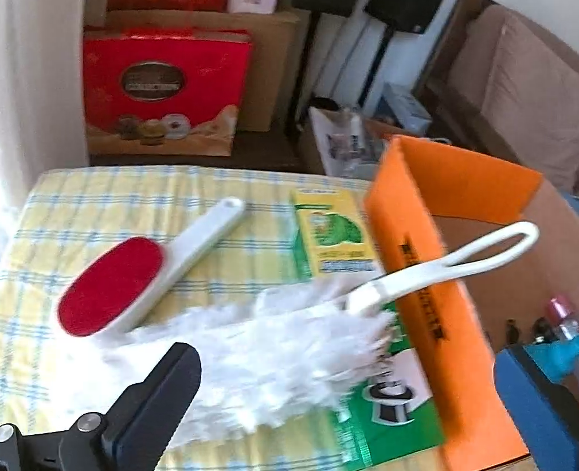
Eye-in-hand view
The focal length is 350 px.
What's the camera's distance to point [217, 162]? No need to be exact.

Maybe 67 centimeters.

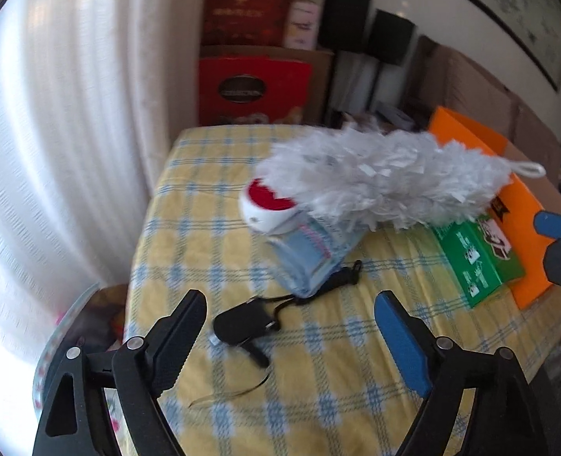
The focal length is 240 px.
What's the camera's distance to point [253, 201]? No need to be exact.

Maybe 18 centimeters.

